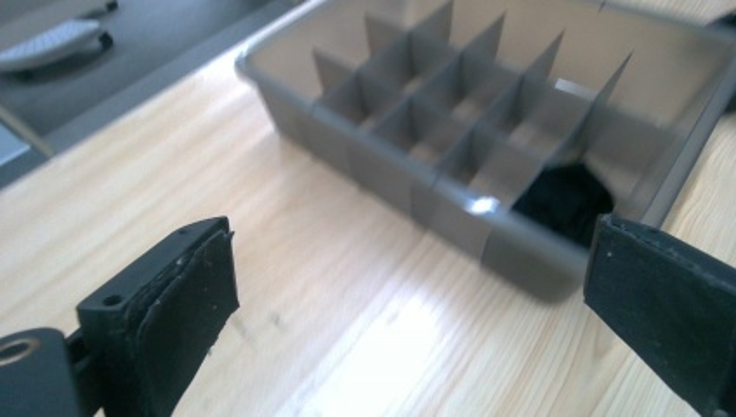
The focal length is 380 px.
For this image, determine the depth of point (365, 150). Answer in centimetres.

24.0 centimetres or so.

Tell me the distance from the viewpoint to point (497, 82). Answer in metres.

0.332 metres from the camera.

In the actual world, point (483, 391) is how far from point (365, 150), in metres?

Roughly 0.163 metres.

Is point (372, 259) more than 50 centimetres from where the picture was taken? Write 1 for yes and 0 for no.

0

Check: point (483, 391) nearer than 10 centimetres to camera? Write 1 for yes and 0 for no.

0

